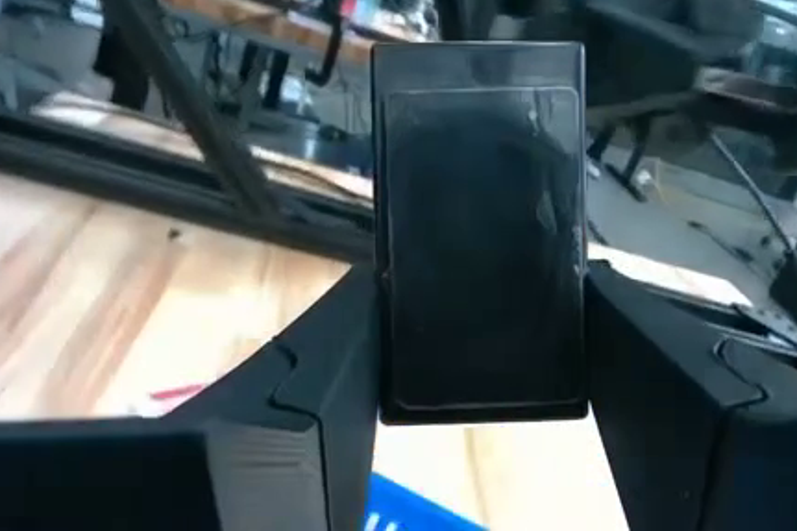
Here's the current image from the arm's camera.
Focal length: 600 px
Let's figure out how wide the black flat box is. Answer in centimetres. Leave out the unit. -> 3.2
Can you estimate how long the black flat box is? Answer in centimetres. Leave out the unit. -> 5.9
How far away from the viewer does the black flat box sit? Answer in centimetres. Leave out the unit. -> 9.4
